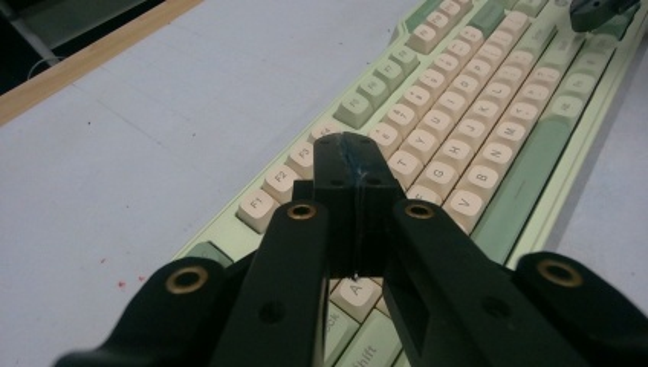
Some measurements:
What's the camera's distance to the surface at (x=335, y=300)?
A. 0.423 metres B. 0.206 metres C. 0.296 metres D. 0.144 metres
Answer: D
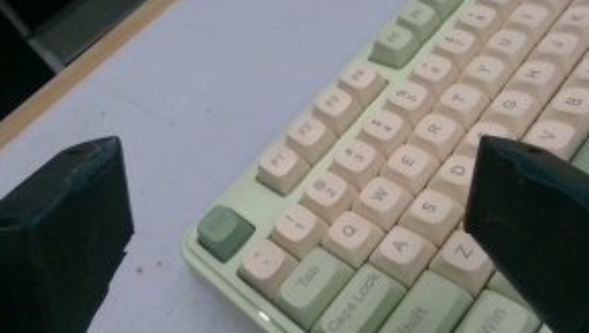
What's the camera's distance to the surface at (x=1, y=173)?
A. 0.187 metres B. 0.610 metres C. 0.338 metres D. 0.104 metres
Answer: C
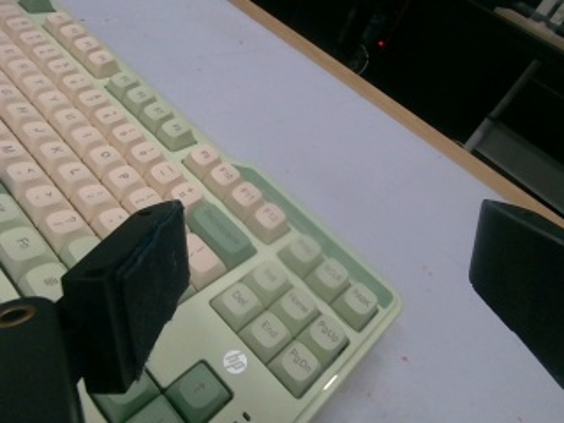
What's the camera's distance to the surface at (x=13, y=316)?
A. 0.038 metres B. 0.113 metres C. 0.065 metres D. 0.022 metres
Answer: C
